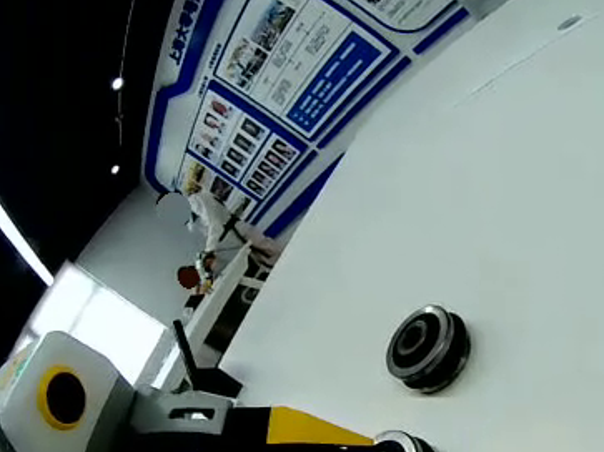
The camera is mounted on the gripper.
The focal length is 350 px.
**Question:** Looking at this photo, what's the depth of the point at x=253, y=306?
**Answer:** around 67.9 cm

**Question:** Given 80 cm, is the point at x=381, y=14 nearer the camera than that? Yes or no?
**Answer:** no

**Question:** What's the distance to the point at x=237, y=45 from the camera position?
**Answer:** around 248.6 cm

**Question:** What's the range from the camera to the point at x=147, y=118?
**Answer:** around 352.9 cm

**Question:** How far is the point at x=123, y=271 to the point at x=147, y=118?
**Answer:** around 184.8 cm

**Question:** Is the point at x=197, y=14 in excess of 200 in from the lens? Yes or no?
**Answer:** no

